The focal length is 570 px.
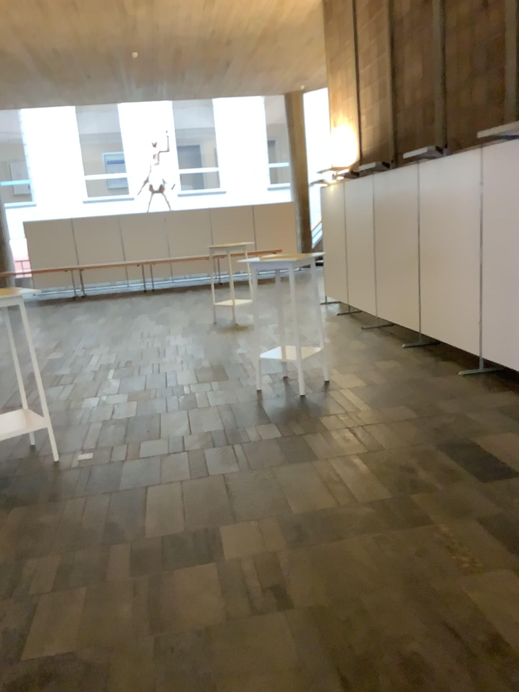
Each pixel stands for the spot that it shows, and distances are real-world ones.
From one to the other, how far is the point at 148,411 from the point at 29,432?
1054mm

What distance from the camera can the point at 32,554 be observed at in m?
2.79

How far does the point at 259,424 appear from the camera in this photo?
14.1 feet

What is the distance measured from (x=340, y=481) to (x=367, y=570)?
852 millimetres

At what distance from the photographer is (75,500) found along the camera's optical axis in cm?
332

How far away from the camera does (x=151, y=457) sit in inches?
152

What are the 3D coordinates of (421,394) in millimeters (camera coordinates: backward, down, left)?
(-4582, 406, -1292)

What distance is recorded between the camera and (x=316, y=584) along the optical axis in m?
2.38

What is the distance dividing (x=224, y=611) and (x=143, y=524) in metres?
0.86

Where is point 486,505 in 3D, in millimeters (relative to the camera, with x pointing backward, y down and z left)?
(-2873, 812, -1136)

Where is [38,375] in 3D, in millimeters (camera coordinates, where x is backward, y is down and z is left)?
(-4145, 230, 1615)

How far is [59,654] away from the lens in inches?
83.3

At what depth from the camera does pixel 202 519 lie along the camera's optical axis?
2980 mm

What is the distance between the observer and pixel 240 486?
332cm

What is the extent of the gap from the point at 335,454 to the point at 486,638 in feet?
5.58

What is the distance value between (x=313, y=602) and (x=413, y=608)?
384mm

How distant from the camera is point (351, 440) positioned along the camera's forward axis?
383 centimetres

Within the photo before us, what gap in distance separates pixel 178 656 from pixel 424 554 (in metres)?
1.14
